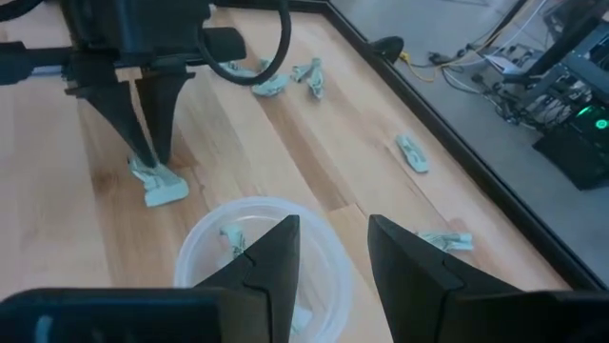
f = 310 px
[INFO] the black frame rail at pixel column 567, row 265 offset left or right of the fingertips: 27 cm to the right.
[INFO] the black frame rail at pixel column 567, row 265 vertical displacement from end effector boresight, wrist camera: 15 cm down.
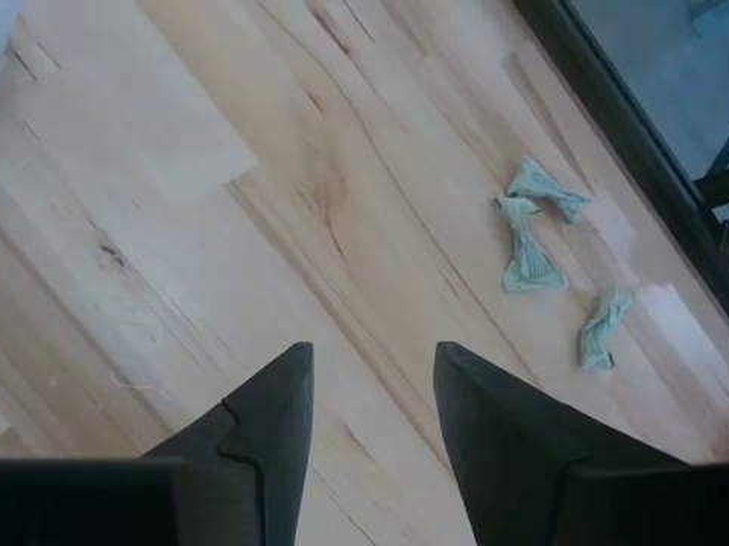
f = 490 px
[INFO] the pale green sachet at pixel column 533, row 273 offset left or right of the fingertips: 10 cm to the right.
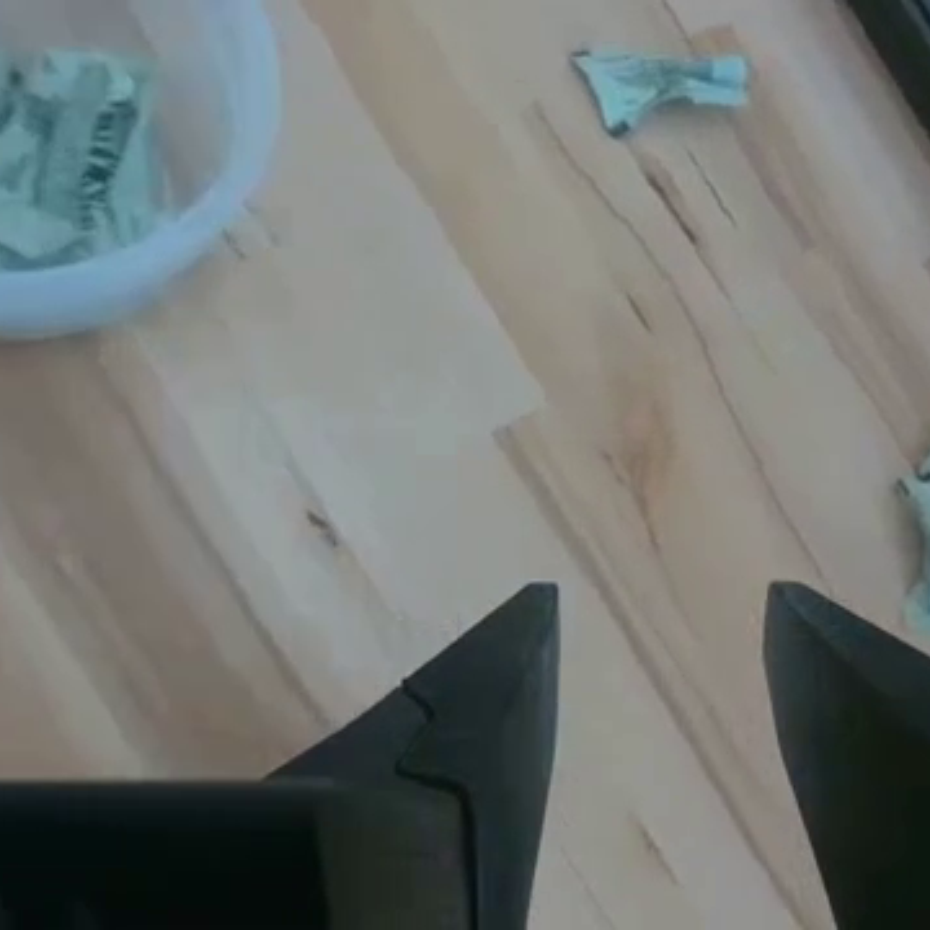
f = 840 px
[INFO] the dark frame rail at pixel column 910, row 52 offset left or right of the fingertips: 12 cm to the right.
